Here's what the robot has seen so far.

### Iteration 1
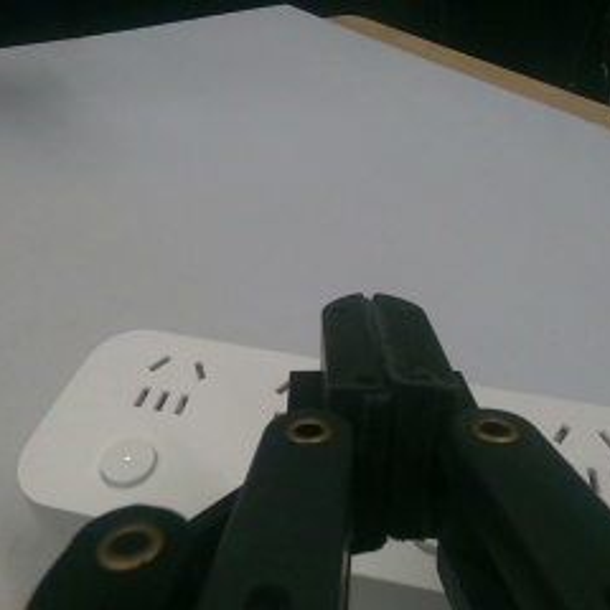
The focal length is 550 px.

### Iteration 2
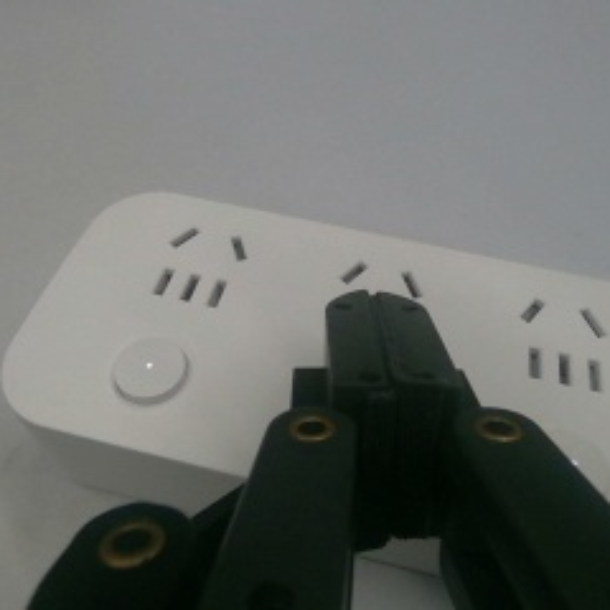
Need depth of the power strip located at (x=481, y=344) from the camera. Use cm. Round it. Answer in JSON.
{"answer_cm": 12}
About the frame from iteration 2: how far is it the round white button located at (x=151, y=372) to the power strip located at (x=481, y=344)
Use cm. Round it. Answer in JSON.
{"answer_cm": 7}
